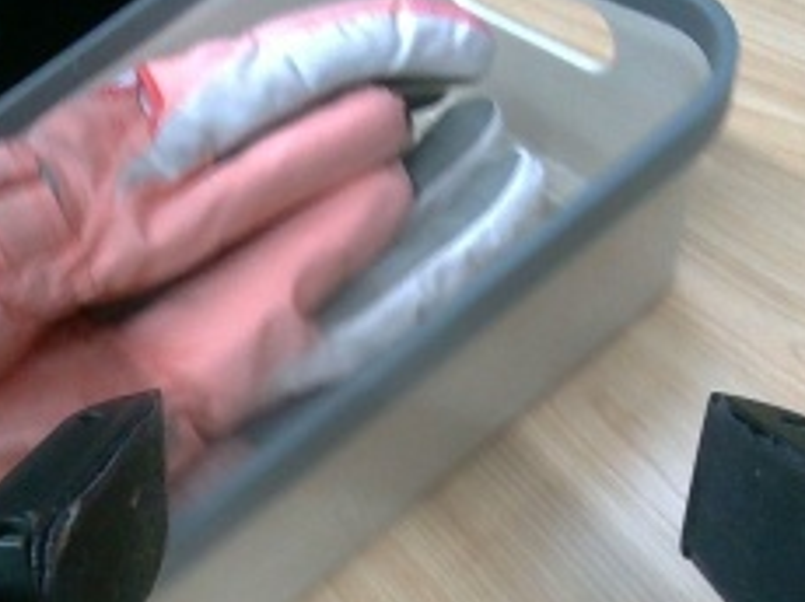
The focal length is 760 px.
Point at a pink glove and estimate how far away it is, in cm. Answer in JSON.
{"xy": [68, 215], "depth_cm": 18.7}
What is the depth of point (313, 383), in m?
0.219
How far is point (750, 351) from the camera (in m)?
0.239
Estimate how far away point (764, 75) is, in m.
0.290
